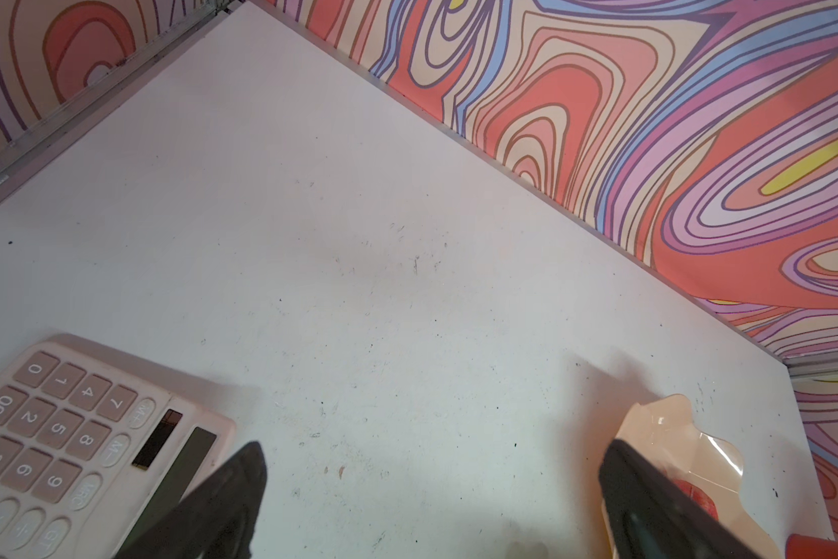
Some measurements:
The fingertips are 0.226m off the table.
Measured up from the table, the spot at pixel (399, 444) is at 0.000m.
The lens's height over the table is 0.323m.
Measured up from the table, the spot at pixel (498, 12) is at 0.139m.
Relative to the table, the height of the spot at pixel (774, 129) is 0.229m.
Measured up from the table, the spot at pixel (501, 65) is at 0.096m.
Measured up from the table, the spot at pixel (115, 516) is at 0.027m.
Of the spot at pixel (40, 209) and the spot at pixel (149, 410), the spot at pixel (40, 209) is lower.
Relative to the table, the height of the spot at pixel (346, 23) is 0.022m.
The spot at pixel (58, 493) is 0.023m above the table.
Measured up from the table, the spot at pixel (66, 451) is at 0.022m.
